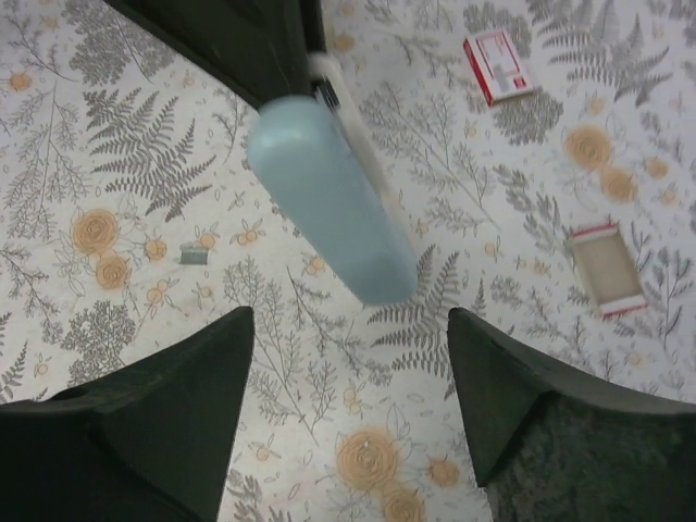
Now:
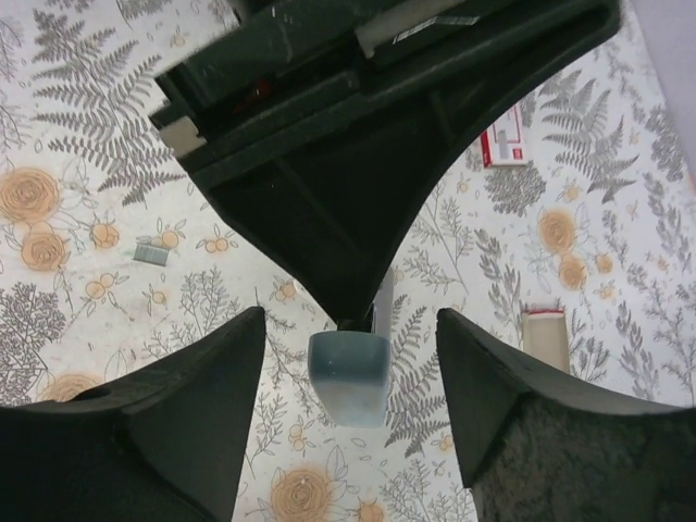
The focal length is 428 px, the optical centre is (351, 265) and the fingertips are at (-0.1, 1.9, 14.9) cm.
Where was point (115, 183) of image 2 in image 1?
[157, 205]
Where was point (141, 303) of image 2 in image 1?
[192, 300]
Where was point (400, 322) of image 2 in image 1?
[434, 272]
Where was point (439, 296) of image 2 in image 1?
[470, 239]
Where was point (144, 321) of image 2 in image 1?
[196, 314]
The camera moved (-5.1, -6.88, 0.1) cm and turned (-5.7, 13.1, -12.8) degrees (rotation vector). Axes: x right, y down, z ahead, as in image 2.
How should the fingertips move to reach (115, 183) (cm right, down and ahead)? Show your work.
Match in image 1: (157, 205)
Lens distortion: small
With the camera's turn undone = (157, 205) rotated by (5.7, -13.1, 12.8) degrees = (44, 88)
Shift in y = 88 − 183 = -95 px
Pixels from centre = 88 − 265 = -177 px
Depth = (focal length × move down − pixels from centre × move ahead) / shift = (428 × (-6.88) − (-177) × 0.1) / (-95) = (-2944.64 − (-17.7)) / (-95) = -2926.94 / (-95) = 30.8 cm
Right of the camera ≈ -17.3 cm
Down from the camera ≈ -6.0 cm
From the fingertips = (right, down, depth) − fingertips = (-17.3, -6.0, 30.8) − (-0.1, 1.9, 14.9) = (-17.2, -7.9, 15.9) cm
Between the fingers? no
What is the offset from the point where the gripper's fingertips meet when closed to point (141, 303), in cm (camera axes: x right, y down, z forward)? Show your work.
Match in image 1: (192, 300)
Lens distortion: small
With the camera's turn undone = (192, 300) rotated by (5.7, -13.1, 12.8) degrees = (69, 207)
Shift in y = 207 − 303 = -96 px
Pixels from centre = 207 − 265 = -58 px
Depth = (focal length × move down − pixels from centre × move ahead) / shift = (428 × (-6.88) − (-58) × 0.1) / (-96) = (-2944.64 − (-5.8)) / (-96) = -2938.84 / (-96) = 30.6 cm
Right of the camera = (x − centre x) × depth / focal length = (141 − 351) × 30.6 / 428 = -15.0 cm
Down from the camera = (y − centre y) × depth / focal length = (303 − 265) × 30.6 / 428 = 2.7 cm
From the fingertips = (right, down, depth) − fingertips = (-15.0, 2.7, 30.6) − (-0.1, 1.9, 14.9) = (-14.9, 0.8, 15.7) cm
Between the fingers? no
